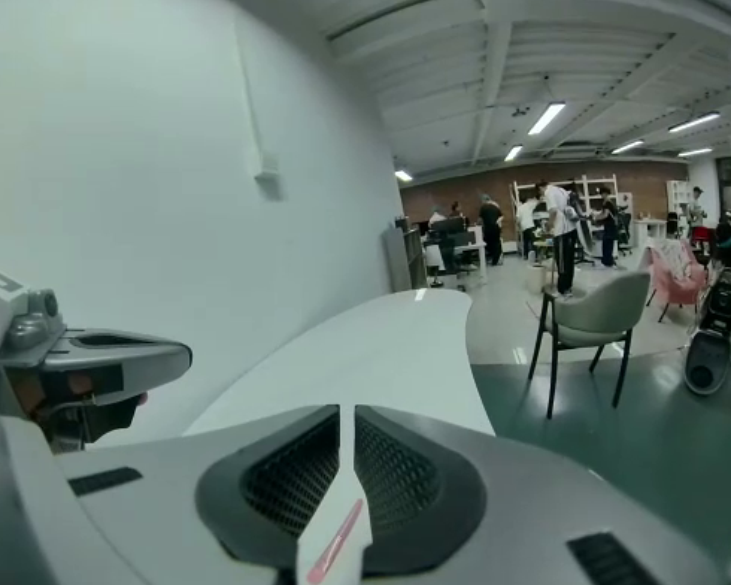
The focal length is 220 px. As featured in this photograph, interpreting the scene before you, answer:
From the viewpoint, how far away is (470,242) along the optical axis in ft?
12.760

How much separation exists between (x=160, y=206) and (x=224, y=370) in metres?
0.420

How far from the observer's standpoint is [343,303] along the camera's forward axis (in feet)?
3.475

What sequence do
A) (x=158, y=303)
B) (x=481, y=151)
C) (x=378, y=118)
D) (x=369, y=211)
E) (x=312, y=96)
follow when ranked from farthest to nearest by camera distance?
(x=481, y=151) → (x=378, y=118) → (x=369, y=211) → (x=312, y=96) → (x=158, y=303)

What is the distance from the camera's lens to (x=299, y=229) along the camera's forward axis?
2.621ft

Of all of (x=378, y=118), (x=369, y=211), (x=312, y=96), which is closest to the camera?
(x=312, y=96)

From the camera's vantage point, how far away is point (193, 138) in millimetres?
418

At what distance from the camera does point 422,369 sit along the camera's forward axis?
460mm

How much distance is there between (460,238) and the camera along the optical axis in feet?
12.389

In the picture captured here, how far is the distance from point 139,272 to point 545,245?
4.134 m

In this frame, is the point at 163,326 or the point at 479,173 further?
the point at 479,173

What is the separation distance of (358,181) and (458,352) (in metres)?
1.212

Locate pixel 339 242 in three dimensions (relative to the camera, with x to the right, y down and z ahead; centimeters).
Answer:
(-12.4, -24.0, 106.7)

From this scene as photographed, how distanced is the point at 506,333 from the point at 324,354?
7.393 ft

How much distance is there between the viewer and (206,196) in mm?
469

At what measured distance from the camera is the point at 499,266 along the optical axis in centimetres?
478.5

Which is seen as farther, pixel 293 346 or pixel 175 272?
pixel 293 346

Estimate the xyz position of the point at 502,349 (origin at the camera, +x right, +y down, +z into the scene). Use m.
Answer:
(1.270, 0.524, 1.925)

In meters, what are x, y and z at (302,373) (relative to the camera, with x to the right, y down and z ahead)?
(-0.152, 0.198, 0.517)

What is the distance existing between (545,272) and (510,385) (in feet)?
8.715

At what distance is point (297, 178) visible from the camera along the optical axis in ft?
2.627

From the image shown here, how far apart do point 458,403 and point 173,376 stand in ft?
1.282

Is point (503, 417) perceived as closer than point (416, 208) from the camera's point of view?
Yes
